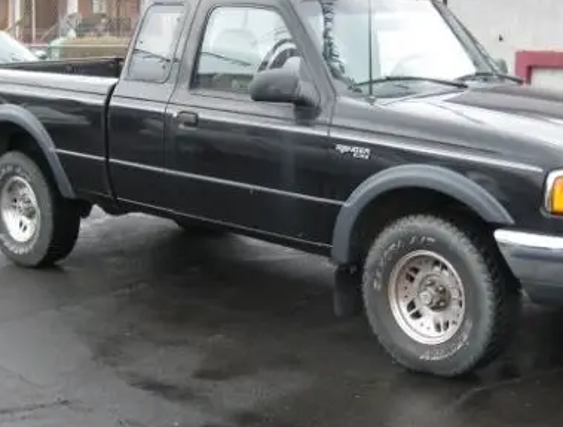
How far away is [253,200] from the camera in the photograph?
602 cm

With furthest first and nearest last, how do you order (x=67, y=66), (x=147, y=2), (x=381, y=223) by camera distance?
(x=67, y=66) > (x=147, y=2) > (x=381, y=223)

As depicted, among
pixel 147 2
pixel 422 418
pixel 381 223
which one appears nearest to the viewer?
pixel 422 418

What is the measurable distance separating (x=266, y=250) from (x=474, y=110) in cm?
314

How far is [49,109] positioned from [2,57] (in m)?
6.31

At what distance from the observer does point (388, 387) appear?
5188 mm

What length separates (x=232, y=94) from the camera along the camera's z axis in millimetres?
6159

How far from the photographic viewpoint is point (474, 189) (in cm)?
503

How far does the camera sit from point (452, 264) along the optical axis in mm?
5156

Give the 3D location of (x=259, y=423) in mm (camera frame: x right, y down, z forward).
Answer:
(-101, 960, 4759)

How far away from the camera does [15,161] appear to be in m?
7.56

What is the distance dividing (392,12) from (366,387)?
7.90ft

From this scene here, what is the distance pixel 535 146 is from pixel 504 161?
164 mm

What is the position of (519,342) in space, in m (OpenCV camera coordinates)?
(1.36, 0.74, 5.88)

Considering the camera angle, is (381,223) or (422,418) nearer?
(422,418)

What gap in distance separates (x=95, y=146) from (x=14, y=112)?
89cm

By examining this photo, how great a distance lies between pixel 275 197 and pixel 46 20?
101 feet

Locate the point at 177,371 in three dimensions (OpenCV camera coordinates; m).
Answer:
(-0.55, 0.83, 5.48)

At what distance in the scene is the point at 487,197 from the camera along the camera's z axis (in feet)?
16.4

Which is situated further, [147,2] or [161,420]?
[147,2]

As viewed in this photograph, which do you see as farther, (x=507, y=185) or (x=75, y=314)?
(x=75, y=314)

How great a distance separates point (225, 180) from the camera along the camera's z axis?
6.14 meters

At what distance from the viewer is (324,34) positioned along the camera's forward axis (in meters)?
5.89
